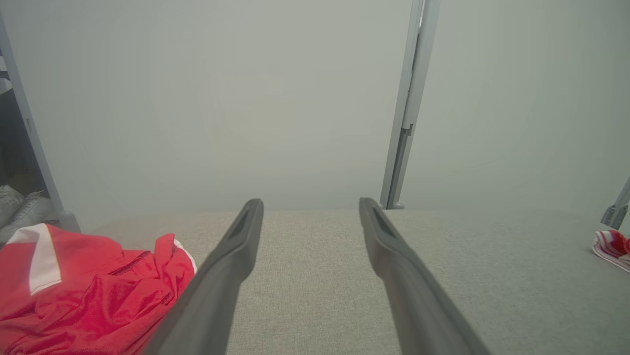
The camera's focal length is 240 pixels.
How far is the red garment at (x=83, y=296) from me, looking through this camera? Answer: It's 20.2 centimeters away.
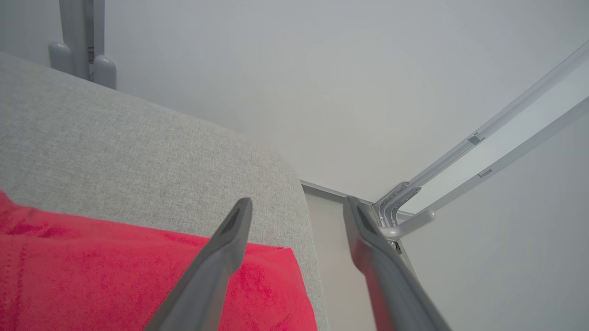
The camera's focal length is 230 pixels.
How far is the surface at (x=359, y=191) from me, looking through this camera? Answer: It's 87.0 centimeters away.
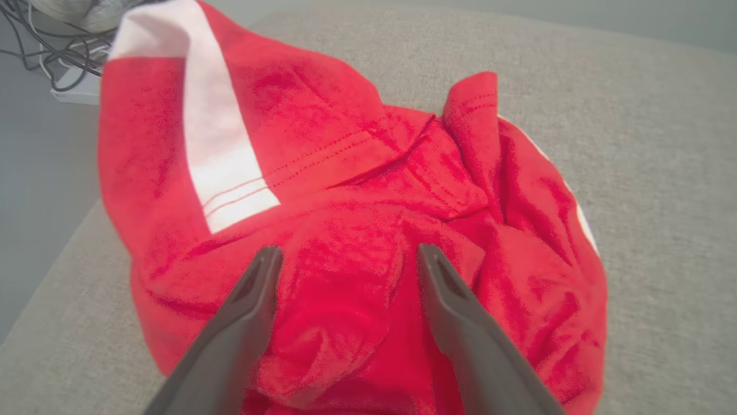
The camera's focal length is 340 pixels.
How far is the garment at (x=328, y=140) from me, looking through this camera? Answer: It's 14.9 centimeters away.
